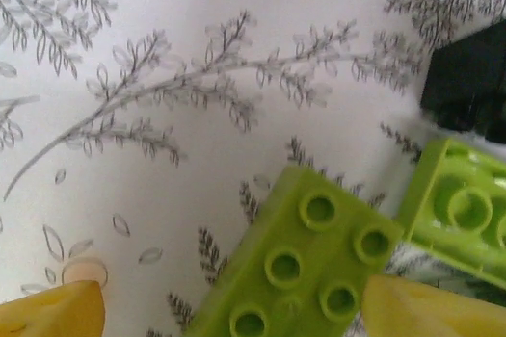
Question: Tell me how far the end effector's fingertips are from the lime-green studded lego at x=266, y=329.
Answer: About 1.1 cm straight-line.

